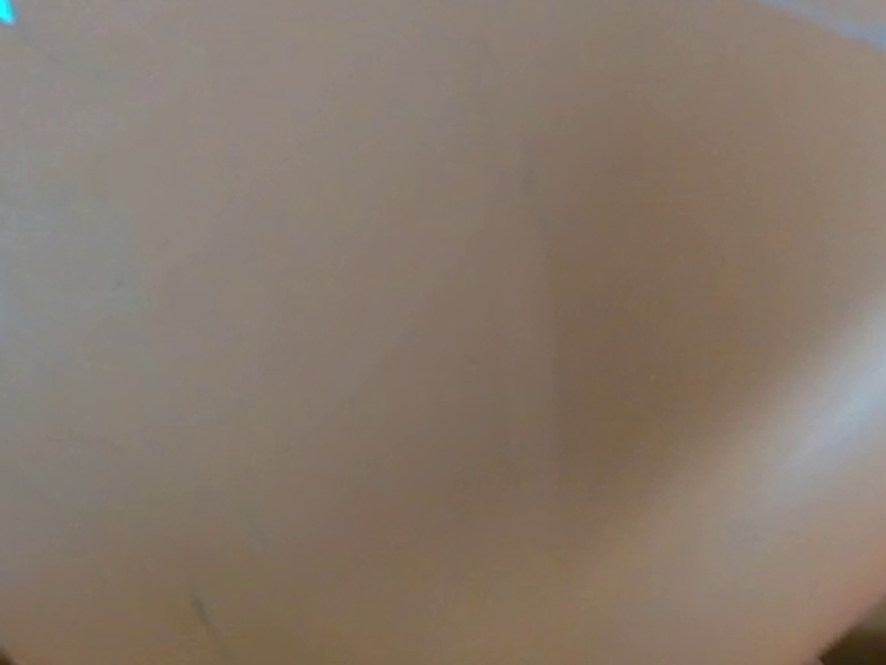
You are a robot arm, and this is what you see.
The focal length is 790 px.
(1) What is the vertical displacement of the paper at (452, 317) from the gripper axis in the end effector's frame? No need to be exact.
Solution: Up 5 cm.
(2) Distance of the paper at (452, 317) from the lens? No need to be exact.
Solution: 4 cm.
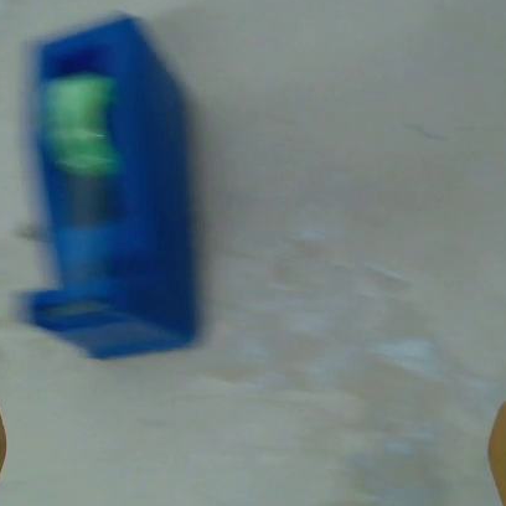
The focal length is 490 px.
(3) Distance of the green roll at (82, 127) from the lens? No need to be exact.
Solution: 20 cm.
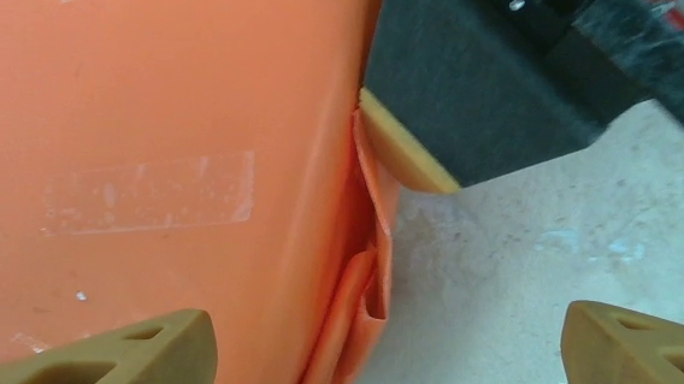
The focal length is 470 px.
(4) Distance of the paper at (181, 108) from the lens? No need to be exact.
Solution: 13 cm.
